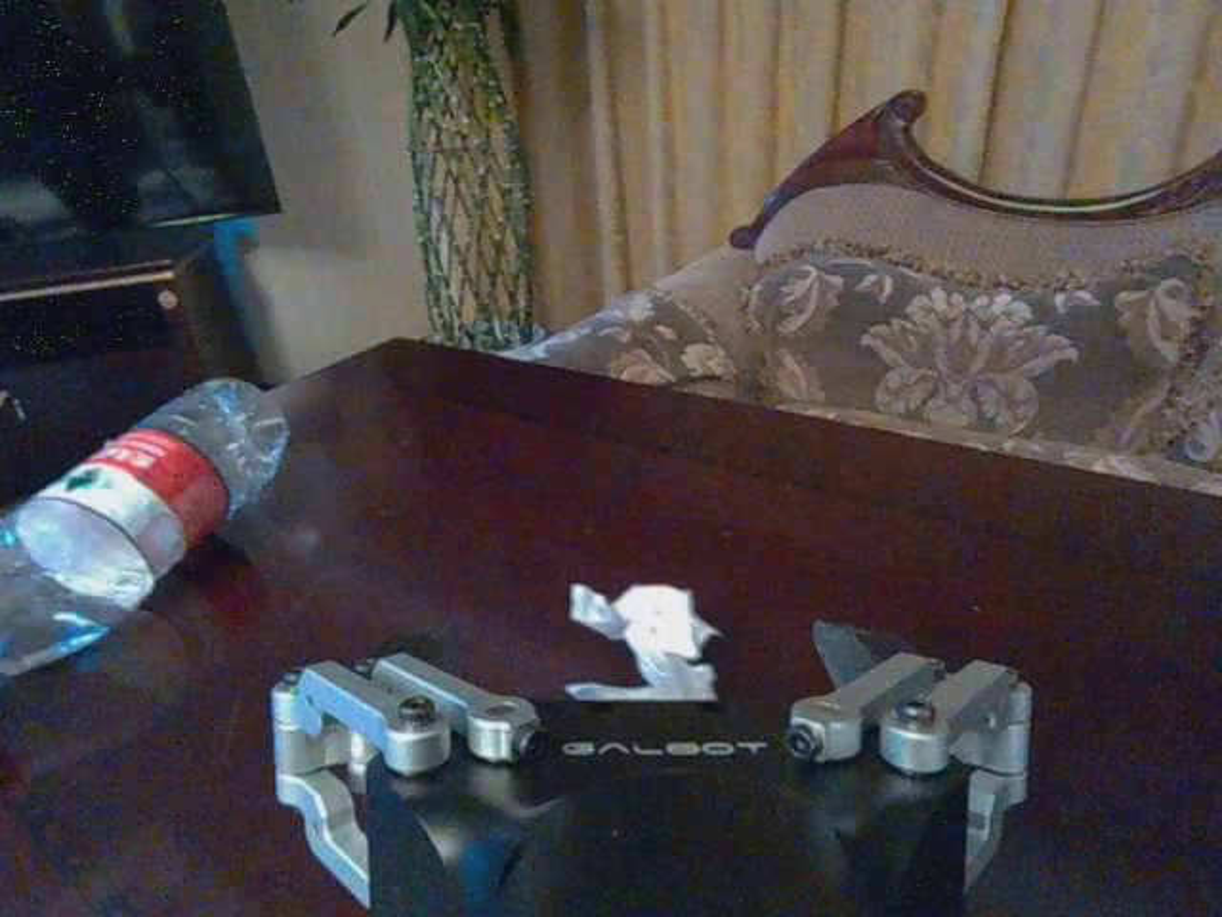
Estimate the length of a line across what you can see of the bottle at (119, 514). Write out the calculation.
Actual size ≈ 6.2 cm
Edge pixels: (84, 463), (162, 576)
Size in the image = √((162 − 84)² + (576 − 463)²) = 137 px
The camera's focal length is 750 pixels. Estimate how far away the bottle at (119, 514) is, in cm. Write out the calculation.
Distance = focal length × actual size / size in the image = 750 × 6.2 / 137 = 33.9 cm
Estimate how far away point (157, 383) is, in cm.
200.8
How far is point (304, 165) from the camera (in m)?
2.354
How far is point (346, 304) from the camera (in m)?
2.584
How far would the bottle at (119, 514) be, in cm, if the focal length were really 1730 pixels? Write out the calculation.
Distance = focal length × actual size / size in the image = 1730 × 6.2 / 137 = 78.3 cm
